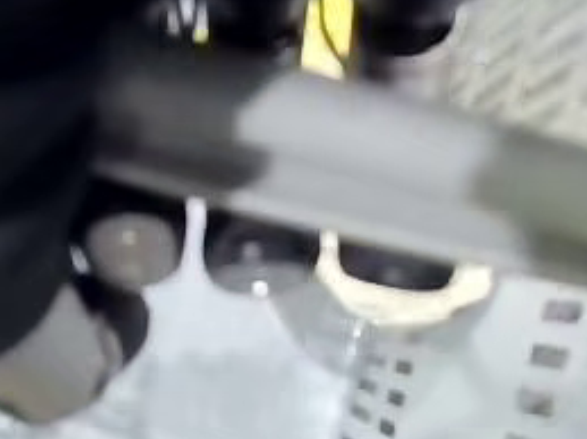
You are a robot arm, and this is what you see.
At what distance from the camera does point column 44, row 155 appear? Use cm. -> 5.7 centimeters from the camera.
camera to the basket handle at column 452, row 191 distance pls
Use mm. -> Approximately 72 millimeters.
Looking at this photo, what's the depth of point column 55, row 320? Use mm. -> Looks like 81 millimeters.
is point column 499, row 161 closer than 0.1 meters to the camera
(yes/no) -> Yes.
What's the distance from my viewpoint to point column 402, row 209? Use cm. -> Close to 7.2 centimeters.
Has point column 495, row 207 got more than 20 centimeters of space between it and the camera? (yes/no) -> No.
